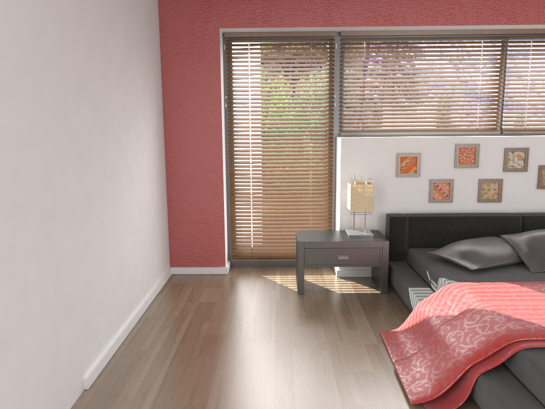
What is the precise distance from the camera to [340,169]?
13.0 feet

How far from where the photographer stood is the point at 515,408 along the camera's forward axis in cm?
186

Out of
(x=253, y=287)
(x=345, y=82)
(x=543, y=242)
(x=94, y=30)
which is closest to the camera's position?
(x=94, y=30)

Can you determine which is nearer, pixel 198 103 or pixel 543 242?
pixel 543 242

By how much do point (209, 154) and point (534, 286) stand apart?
2618 mm

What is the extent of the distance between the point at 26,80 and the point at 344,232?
2681 mm

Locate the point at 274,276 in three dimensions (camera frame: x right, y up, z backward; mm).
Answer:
(16, -632, -4136)

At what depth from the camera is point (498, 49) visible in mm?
4125

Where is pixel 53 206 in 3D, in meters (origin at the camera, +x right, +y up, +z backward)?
(-0.95, -0.01, -2.06)

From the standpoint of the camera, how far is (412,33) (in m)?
4.03

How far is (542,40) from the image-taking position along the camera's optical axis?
162 inches

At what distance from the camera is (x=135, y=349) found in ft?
9.16

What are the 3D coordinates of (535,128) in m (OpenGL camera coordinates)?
(2.32, 0.68, -4.17)

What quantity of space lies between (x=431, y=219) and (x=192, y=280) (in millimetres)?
2057

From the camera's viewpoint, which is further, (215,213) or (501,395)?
(215,213)

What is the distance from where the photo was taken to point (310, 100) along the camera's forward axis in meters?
4.21

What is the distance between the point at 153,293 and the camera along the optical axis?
360cm

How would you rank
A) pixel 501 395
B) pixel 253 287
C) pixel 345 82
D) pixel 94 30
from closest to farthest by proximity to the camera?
pixel 501 395
pixel 94 30
pixel 253 287
pixel 345 82

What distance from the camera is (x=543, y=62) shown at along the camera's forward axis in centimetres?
409

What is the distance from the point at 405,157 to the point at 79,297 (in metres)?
2.76

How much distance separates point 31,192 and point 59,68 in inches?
24.1

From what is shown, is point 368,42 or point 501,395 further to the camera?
point 368,42

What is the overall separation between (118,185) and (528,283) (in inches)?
101
